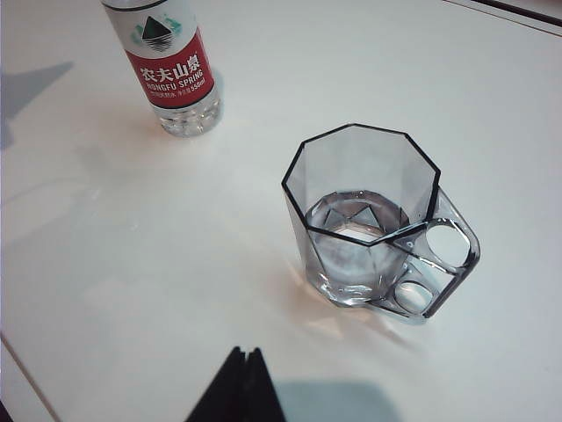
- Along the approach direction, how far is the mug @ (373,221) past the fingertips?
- 17.4 cm
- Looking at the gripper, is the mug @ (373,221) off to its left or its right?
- right
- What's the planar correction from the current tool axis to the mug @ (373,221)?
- right by 6.7 cm; down by 7.1 cm
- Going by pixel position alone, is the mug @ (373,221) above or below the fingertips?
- above
